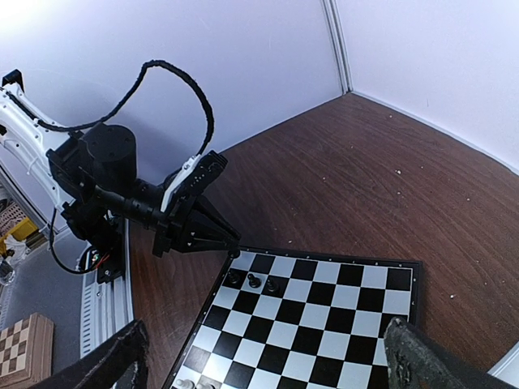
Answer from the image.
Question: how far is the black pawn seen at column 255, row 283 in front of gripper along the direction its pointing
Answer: 0.215 m

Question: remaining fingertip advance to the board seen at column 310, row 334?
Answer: 0.135 m

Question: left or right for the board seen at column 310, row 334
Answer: Right

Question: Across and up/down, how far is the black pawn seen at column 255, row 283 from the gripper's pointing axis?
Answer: Left 0.014 m, down 0.168 m

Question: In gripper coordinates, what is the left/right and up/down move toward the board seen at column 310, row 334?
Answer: Right 0.053 m, down 0.179 m

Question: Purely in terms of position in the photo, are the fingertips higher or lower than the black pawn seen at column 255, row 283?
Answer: Lower

